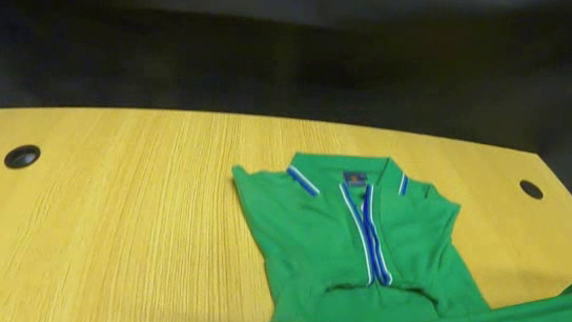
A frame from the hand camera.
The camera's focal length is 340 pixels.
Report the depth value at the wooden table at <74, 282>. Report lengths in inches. The wooden table at <74, 282> sits about 8.8 in away.
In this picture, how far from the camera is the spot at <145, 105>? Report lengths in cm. 50.3 cm, roughly.
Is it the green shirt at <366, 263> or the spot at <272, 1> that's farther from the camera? The spot at <272, 1> is farther.
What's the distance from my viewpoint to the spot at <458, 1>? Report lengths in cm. About 41.7 cm.
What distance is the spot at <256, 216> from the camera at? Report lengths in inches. Looks like 12.4 in.
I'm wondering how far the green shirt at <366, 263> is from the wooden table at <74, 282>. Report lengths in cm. Roughly 25.8 cm in a straight line.
